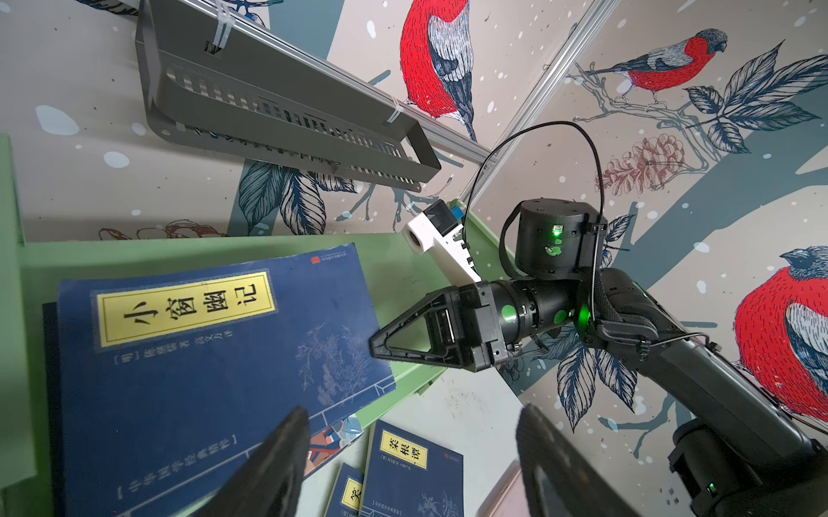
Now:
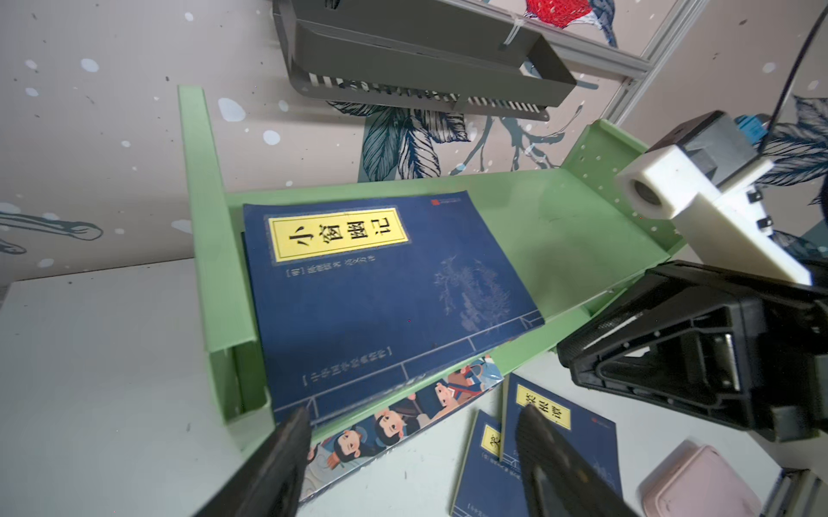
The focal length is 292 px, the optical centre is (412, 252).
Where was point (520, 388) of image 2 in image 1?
[385, 434]
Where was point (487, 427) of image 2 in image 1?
[349, 480]
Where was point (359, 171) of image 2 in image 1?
[234, 208]
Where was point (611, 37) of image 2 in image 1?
[471, 132]
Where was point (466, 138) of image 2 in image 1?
[353, 190]
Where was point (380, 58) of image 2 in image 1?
[259, 122]
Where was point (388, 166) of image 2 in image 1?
[268, 206]
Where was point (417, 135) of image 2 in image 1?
[303, 180]
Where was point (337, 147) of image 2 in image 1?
[207, 180]
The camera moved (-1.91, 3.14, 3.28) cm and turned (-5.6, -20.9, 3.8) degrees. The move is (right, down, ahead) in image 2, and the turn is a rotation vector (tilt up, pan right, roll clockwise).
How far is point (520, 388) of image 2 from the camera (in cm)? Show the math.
In image 1: (385, 434)
Lens distortion: small, but non-square pixels can throw off triangulation
Estimated depth ~ 48.3 cm
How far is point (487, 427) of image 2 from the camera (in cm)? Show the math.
In image 1: (349, 480)
Lens distortion: small, but non-square pixels can throw off triangulation
Estimated depth ~ 43.7 cm
